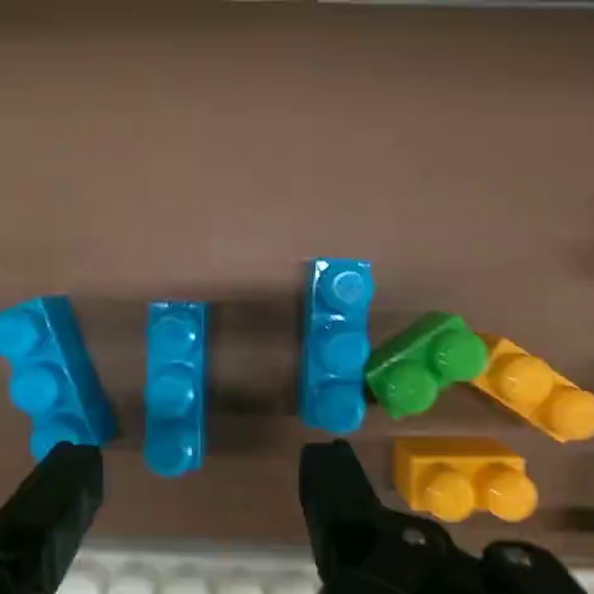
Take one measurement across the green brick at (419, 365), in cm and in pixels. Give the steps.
Real size ≈ 6.2 cm
Edges: (374, 396), (472, 331)
Apparent size = sqrt((472 - 374)^2 + (396 - 331)^2) = 118 px
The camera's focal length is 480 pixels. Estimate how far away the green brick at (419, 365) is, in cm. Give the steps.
Depth = focal length * real size / apparent size = 480 * 6.2 / 118 = 25.2 cm
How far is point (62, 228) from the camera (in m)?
0.31
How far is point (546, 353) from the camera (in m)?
0.30
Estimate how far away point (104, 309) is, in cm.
30.8
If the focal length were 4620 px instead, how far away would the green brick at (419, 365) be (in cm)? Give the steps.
Depth = focal length * real size / apparent size = 4620 * 6.2 / 118 = 242.7 cm
